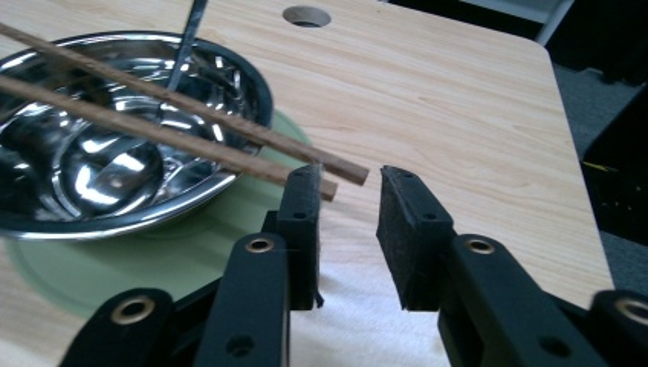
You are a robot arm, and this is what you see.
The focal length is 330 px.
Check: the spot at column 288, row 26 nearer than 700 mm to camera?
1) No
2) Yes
2
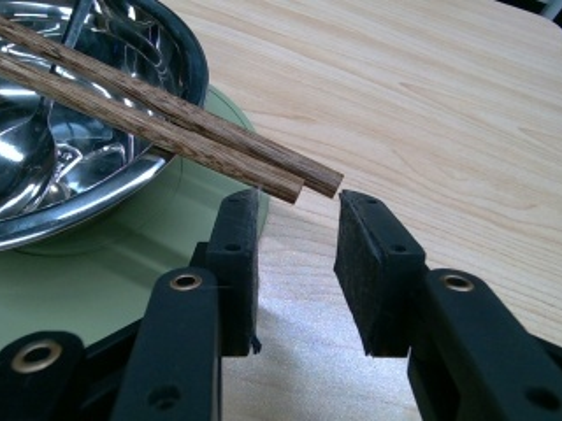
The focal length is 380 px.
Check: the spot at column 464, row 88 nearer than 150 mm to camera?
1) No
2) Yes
1
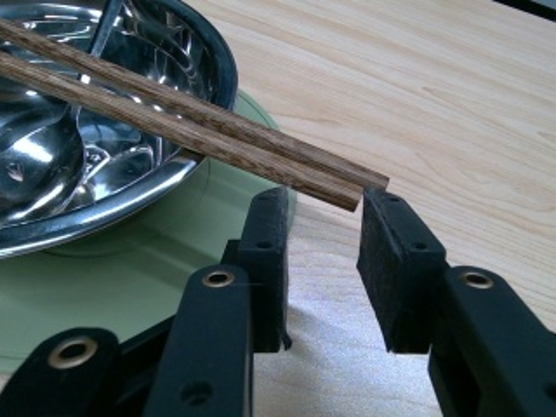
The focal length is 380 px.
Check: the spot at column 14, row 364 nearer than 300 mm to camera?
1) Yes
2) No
1
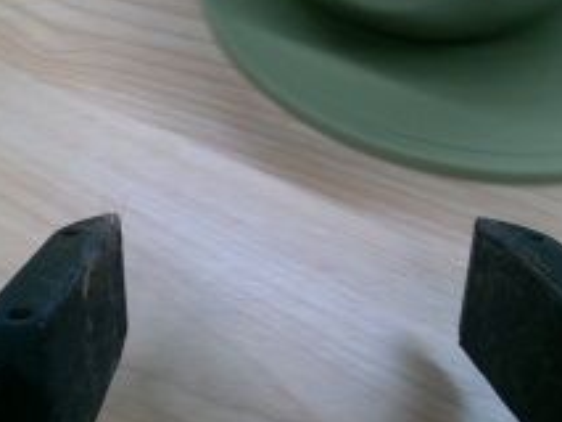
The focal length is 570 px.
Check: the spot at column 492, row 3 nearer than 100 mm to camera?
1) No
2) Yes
1
